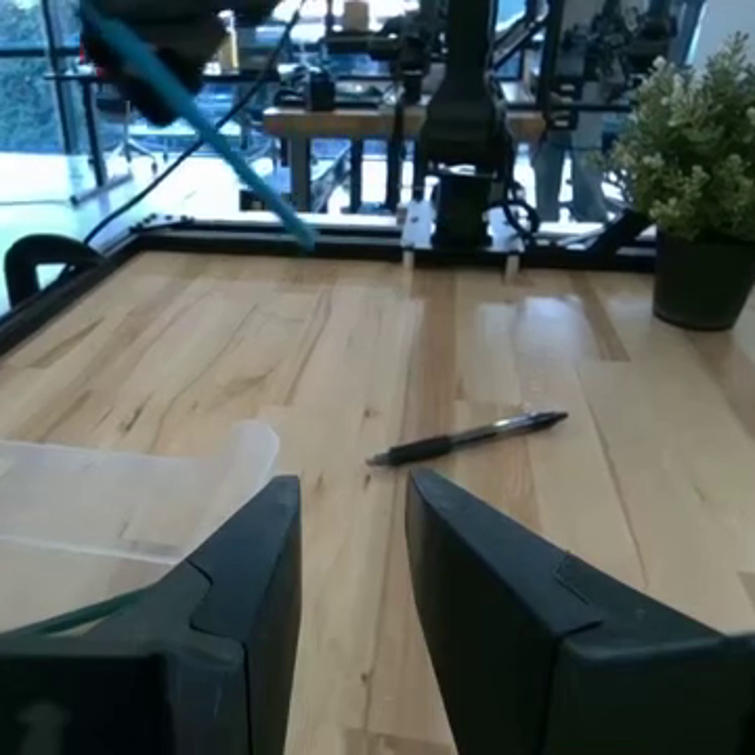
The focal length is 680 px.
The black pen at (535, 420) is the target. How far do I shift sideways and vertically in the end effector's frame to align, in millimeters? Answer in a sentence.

Aligning the claw with the black pen at (535, 420) in the gripper's own frame takes 148 mm to the right and 115 mm down.

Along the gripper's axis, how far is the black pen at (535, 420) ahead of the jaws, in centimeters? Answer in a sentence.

The remaining forward travel before the fingers are even with the black pen at (535, 420) is 30.7 cm.

